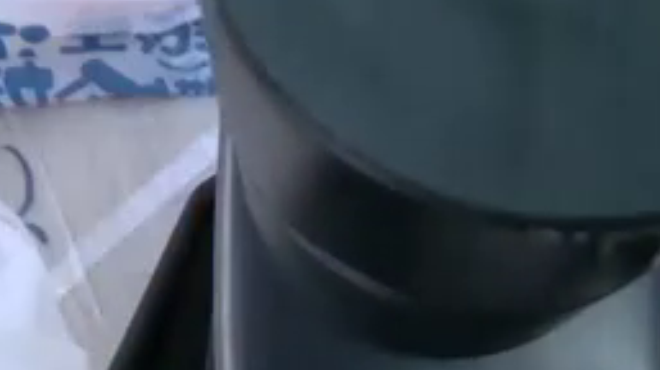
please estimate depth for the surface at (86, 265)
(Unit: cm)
26.0cm
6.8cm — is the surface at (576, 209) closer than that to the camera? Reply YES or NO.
YES
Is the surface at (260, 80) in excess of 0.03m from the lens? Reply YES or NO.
YES
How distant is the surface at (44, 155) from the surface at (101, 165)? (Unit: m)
0.018m
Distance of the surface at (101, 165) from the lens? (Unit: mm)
271mm
